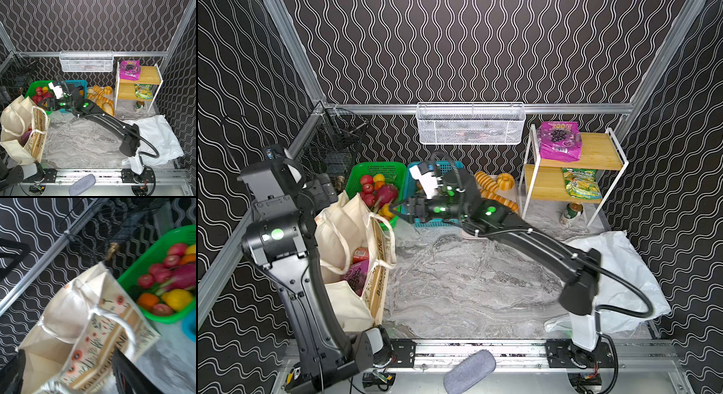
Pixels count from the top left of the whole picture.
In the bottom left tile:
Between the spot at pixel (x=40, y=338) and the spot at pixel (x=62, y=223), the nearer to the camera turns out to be the spot at pixel (x=40, y=338).
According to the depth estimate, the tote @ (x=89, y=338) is twenty-nine centimetres from the camera.
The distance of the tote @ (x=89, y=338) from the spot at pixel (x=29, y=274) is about twenty-nine centimetres.
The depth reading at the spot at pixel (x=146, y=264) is fifty-six centimetres.
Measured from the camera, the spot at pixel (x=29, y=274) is thirty-four centimetres away.
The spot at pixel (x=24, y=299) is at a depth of thirty-nine centimetres.
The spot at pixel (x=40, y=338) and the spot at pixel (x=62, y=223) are thirty-six centimetres apart.
